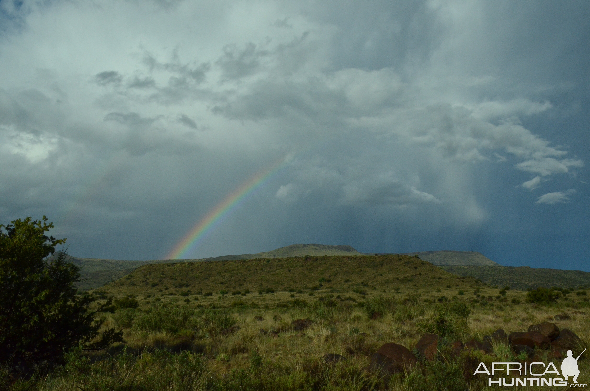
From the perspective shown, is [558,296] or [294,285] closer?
[558,296]

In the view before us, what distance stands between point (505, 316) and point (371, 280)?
2234 inches

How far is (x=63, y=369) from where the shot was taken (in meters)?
7.10

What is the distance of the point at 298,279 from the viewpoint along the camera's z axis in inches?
3142

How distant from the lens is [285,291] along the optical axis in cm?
6731

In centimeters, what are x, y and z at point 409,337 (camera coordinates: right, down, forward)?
(401, 494, 1182)

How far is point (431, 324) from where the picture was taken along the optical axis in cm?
1173

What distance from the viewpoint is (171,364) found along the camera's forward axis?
719 cm

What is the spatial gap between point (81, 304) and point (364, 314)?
45.2 feet

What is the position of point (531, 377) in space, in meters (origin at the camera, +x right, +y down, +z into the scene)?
(5.01, 3.87, 7.18)

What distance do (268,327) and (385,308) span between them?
7.02 m

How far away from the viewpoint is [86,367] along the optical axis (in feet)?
21.4

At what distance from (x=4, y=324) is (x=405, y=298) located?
2495cm

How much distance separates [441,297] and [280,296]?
75.0 feet

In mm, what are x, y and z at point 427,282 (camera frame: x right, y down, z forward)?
(25601, 16818, 65125)

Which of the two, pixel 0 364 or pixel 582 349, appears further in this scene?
pixel 582 349

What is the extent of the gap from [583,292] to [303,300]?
123ft

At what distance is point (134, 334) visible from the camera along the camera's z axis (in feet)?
43.5

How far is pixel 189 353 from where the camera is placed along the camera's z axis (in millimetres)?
7402

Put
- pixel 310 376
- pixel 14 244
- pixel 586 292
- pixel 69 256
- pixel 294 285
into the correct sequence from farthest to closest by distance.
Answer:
1. pixel 294 285
2. pixel 586 292
3. pixel 69 256
4. pixel 14 244
5. pixel 310 376

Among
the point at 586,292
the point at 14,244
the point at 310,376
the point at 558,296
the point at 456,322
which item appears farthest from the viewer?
the point at 586,292

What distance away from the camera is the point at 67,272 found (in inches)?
358

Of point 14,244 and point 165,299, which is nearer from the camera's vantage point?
point 14,244
